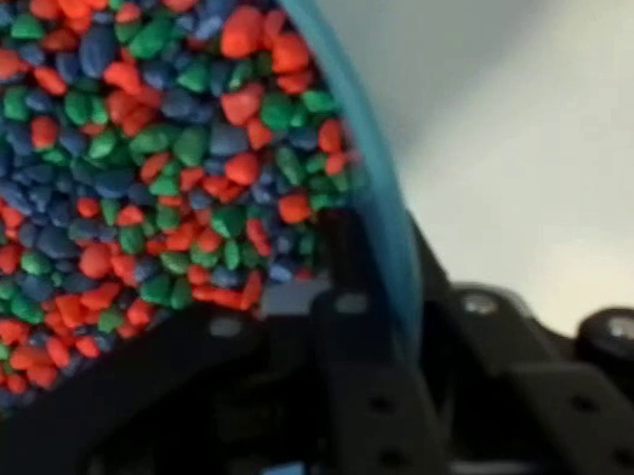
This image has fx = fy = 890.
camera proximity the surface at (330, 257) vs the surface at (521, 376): the surface at (521, 376)
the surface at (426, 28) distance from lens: 18.5 cm
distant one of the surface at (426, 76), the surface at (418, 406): the surface at (426, 76)
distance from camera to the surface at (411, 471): 9.0 cm
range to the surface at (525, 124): 19.0 cm
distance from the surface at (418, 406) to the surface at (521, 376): 1.5 cm
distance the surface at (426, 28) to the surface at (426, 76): 1.1 cm
